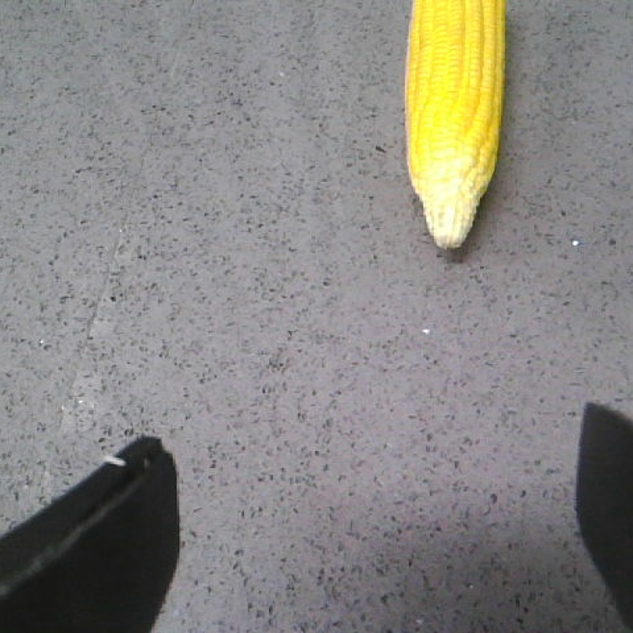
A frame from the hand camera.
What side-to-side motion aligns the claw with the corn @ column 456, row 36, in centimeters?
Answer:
Should be 3.9 cm to the right.
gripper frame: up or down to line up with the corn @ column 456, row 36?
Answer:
It's up in the gripper's frame.
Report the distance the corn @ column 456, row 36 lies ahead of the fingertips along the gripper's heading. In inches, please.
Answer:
Roughly 10.0 in.
